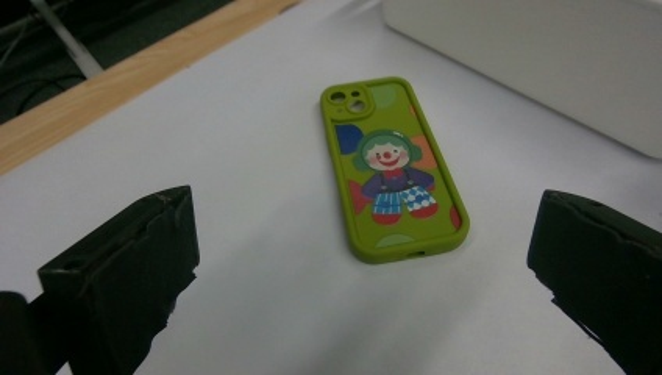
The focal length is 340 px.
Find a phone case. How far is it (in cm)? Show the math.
Position in the image: (403, 207)
Endpoints: (335, 180), (442, 157)
Size in the image = sqrt((442 - 335)^2 + (180 - 157)^2) = 109 px
True size: about 7.5 cm
Distance from the camera = focal length * true size / size in the image = 340 * 7.5 / 109 = 23.4 cm
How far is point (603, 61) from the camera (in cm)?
21.2
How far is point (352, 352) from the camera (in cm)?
18.3
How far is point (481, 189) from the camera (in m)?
0.231
